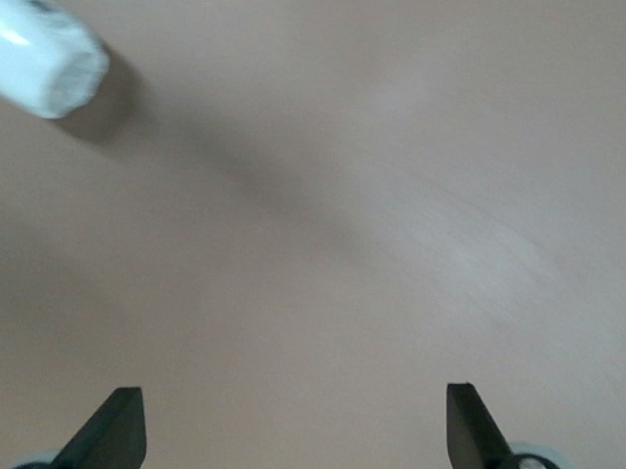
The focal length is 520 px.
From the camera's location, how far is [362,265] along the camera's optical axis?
0.396m

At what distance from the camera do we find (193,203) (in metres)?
0.399

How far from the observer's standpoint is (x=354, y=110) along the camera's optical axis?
1.252 ft

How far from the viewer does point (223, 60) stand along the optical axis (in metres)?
0.383

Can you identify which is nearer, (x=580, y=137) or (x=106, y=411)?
(x=106, y=411)

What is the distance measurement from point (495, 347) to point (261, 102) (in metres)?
0.260

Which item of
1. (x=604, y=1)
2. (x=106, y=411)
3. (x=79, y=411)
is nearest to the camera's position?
(x=106, y=411)

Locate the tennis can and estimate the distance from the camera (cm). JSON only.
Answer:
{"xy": [7, 19], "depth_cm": 30.6}

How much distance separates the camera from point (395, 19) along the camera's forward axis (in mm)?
371

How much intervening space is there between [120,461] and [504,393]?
33.7 cm

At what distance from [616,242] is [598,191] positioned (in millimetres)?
41

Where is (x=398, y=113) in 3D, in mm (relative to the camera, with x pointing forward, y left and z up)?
(380, -64, 91)

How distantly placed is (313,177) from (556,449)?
0.286 metres

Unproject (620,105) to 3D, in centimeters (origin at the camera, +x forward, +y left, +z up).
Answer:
(36.8, -22.8, 9.6)

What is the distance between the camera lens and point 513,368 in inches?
15.69

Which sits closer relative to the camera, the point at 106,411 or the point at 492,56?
the point at 106,411

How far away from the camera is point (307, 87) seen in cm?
38.2

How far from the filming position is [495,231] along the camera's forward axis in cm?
38.6
